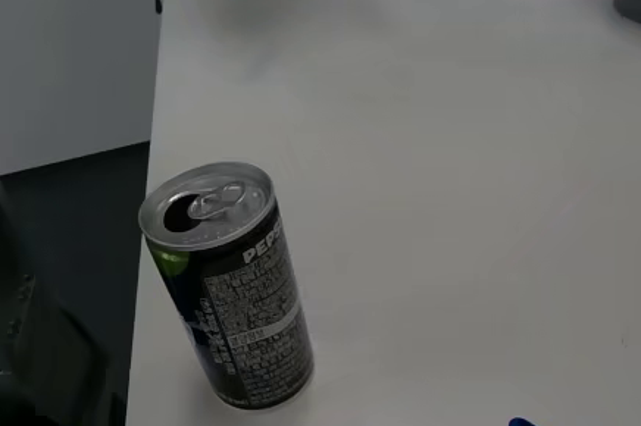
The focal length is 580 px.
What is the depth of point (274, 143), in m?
0.433
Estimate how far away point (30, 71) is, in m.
1.771
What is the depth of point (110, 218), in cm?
172.8
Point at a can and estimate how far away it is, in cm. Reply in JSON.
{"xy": [224, 250], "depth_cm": 20.0}
